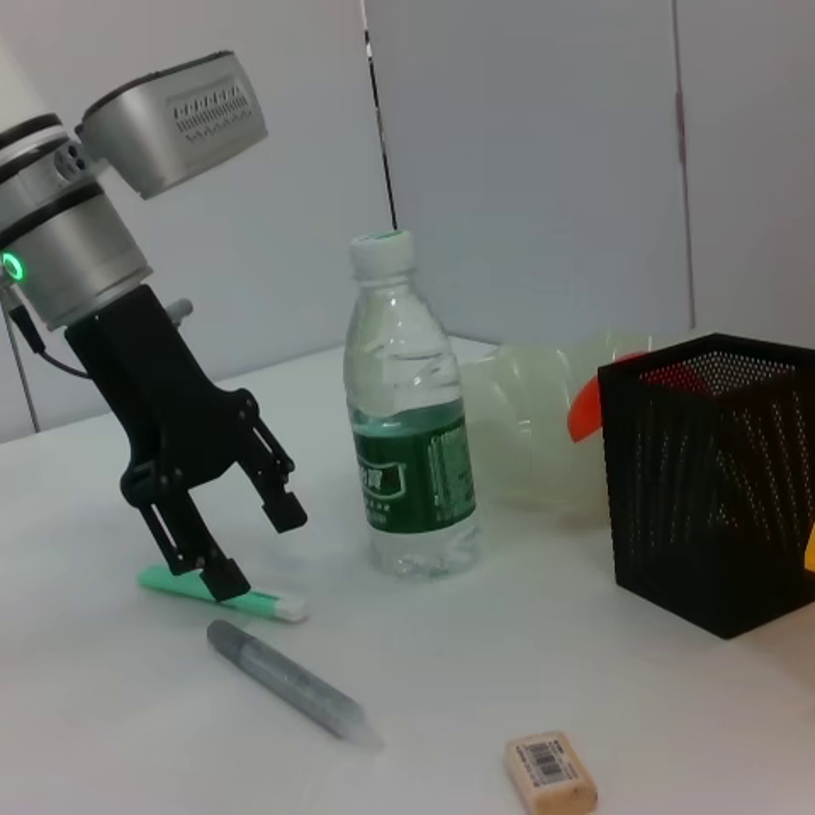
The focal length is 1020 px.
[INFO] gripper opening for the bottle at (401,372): 5.7 cm
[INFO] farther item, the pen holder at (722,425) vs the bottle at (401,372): The bottle
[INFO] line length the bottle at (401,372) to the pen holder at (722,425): 15.9 cm
